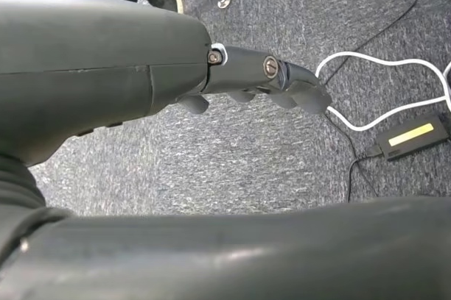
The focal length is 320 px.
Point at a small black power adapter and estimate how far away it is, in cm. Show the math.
Position in the image: (411, 136)
Edges: (406, 122), (416, 150)
Span in pixels = sqrt((416 - 406)**2 + (150 - 122)**2) = 30 px
Actual span ~ 4.3 cm
Distance from the camera = focal length * actual span / span in pixels = 320 * 4.3 / 30 = 45.9 cm
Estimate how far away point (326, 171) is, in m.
0.506
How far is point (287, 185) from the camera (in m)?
0.536
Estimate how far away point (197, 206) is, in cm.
61.5
